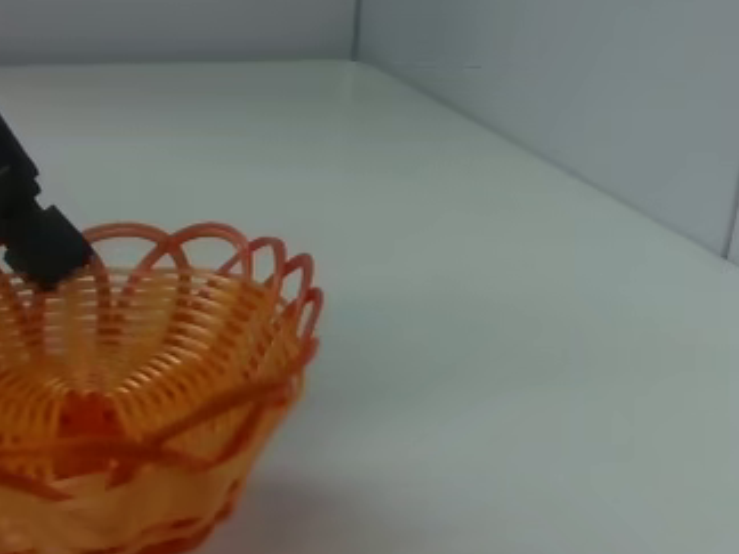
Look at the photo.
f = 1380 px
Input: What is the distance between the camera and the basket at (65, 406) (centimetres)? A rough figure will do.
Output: 40 cm.
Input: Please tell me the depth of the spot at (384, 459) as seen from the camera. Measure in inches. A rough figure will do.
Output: 18 in.
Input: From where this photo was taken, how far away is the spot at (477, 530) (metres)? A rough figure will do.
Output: 0.42 m.
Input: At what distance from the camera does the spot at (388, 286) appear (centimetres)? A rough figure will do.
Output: 59 cm.
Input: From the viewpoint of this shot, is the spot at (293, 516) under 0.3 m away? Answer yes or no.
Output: No.
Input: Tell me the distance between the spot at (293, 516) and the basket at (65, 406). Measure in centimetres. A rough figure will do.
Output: 8 cm.
